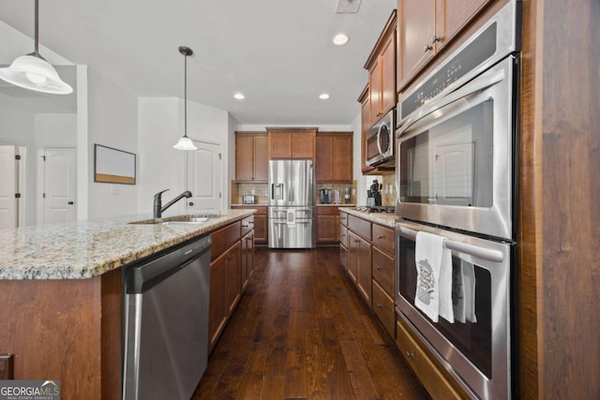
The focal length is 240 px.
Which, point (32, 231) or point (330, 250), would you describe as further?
point (330, 250)

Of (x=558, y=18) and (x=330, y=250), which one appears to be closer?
(x=558, y=18)

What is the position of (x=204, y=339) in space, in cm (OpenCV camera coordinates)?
(-50, 73, 125)

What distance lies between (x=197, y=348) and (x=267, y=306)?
109 centimetres

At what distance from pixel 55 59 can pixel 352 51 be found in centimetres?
356

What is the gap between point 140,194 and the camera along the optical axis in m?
4.11

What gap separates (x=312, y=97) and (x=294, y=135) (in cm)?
110

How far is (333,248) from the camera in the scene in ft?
15.7

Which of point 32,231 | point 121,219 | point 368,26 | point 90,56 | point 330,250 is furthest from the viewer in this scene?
point 330,250

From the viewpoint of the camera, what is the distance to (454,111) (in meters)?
0.88

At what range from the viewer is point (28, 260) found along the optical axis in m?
0.61

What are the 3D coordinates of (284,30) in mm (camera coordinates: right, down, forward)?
(-150, -1648, 2326)

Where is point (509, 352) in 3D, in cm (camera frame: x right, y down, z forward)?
(60, 44, 69)

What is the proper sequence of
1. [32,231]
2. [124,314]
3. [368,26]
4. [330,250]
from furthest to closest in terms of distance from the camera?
[330,250]
[368,26]
[32,231]
[124,314]

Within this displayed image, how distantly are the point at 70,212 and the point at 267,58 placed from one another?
4.66 meters

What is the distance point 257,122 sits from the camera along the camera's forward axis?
515 cm

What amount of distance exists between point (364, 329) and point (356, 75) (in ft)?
9.74

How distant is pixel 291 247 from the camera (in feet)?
15.3

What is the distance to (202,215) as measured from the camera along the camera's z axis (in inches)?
90.2

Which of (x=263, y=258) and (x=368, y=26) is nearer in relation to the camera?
(x=368, y=26)

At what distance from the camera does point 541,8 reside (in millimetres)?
633

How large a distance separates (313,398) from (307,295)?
1246mm

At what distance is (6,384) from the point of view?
584 mm
